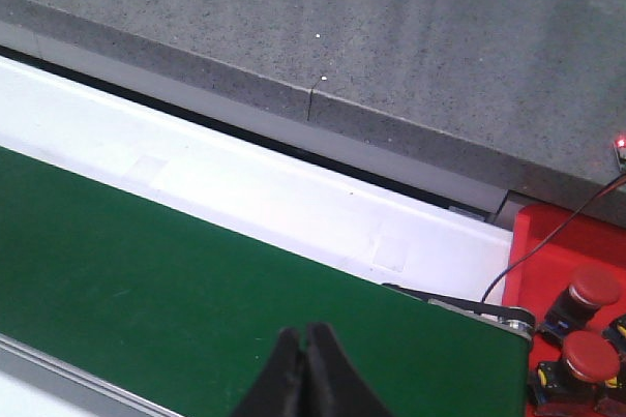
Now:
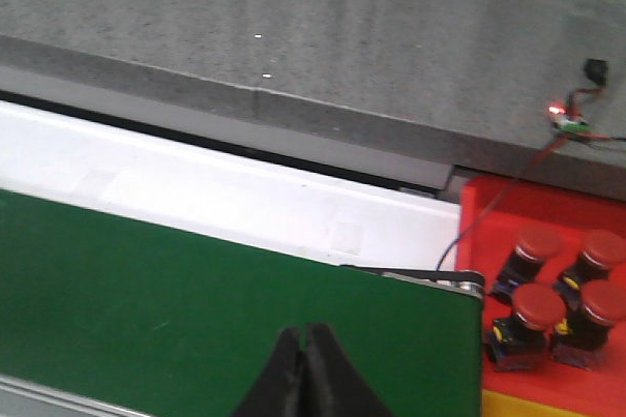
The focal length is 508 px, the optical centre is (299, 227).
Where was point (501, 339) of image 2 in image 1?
[545, 385]
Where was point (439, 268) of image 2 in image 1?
[485, 299]
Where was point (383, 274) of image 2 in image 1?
[428, 301]
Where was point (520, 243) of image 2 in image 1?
[575, 284]
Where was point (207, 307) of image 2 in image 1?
[246, 316]
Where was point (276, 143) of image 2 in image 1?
[326, 147]
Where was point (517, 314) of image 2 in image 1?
[567, 361]
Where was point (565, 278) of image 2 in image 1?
[619, 327]
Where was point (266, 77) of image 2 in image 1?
[323, 79]
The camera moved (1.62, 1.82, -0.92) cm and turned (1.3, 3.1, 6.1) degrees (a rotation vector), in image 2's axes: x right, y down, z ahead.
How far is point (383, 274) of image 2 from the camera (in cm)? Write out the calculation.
In image 1: (428, 301)
Lens distortion: small
Without the rotation = (428, 301) rotated by (-1.3, -3.1, -6.1) degrees = (407, 299)
Shift in y = 299 - 274 = 25 px
Pixels from centre = 299 - 227 = 72 px
Depth = (focal length · move down - pixels from centre · move ahead) / shift = (508 · 1.82 - 72 · (-0.92)) / 25 = (924.56 - (-66.24)) / 25 = 990.8 / 25 = 39.6 cm
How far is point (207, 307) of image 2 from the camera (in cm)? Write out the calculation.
In image 1: (246, 316)
Lens distortion: small
Without the rotation = (246, 316) rotated by (-1.3, -3.1, -6.1) degrees = (228, 335)
Shift in y = 335 - 307 = 28 px
Pixels from centre = 335 - 227 = 108 px
Depth = (focal length · move down - pixels from centre · move ahead) / shift = (508 · 1.82 - 108 · (-0.92)) / 28 = (924.56 - (-99.36)) / 28 = 1023.92 / 28 = 36.6 cm
